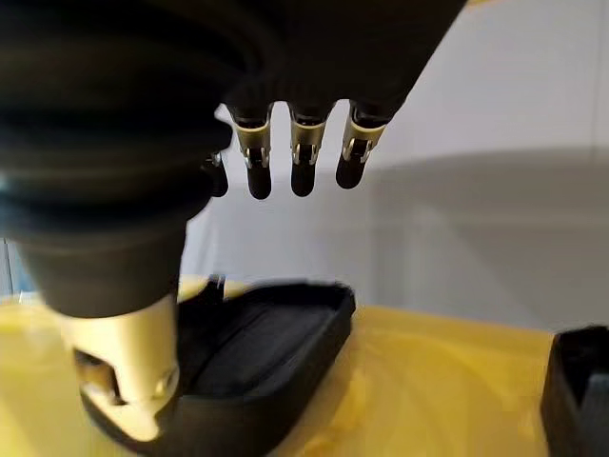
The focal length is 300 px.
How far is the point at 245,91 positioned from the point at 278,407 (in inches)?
4.90

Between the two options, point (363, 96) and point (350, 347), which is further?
point (350, 347)

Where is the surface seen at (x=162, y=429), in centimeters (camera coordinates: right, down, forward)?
(-4.0, 5.8, 9.4)

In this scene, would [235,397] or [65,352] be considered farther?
[65,352]

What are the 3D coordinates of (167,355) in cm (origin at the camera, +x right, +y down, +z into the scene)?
(-3.5, 3.2, 8.5)

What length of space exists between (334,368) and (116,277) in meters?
0.126

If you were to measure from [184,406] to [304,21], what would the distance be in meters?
0.136

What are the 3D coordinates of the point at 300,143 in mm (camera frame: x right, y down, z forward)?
(5, -54, 163)

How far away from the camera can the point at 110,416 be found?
87mm

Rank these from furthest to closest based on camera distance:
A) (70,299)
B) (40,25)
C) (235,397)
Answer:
(235,397) → (70,299) → (40,25)

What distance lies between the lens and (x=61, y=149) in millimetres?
44

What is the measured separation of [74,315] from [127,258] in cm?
2.1

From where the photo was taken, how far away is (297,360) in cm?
14.2

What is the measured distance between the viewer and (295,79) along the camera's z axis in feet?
0.234

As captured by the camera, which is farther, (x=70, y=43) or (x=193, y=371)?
(x=193, y=371)

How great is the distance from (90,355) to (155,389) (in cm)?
2.1

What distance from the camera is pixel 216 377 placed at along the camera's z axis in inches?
6.05

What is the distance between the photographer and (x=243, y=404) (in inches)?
4.99

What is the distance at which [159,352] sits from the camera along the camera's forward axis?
82 millimetres

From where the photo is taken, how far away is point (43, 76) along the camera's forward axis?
0.129ft

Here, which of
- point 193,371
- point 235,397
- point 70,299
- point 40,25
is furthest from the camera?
point 193,371

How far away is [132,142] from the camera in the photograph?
4.7 centimetres

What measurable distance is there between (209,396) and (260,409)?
0.023 metres
